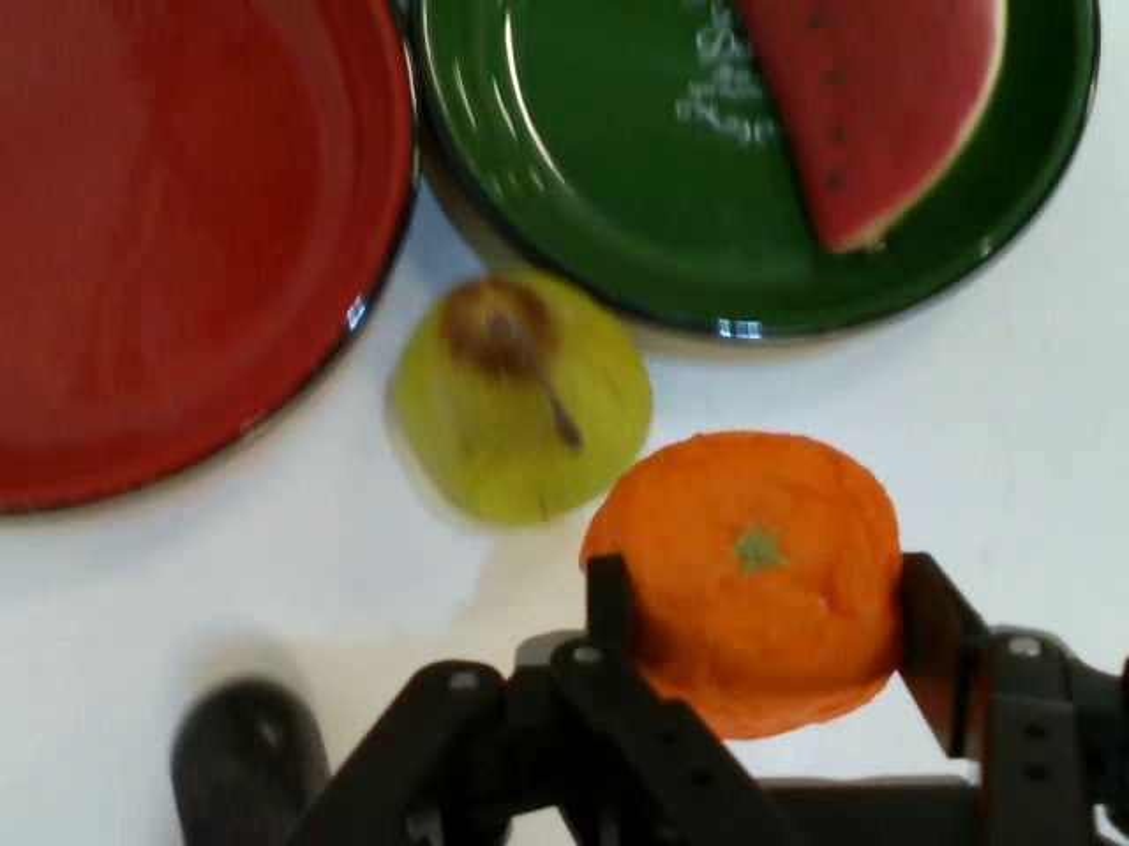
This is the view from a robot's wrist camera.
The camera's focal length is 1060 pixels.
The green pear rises 4 inches from the table.
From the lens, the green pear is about 11 inches away.
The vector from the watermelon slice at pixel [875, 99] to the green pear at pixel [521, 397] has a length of 6 inches.
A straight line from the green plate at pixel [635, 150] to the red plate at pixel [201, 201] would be 6 inches long.
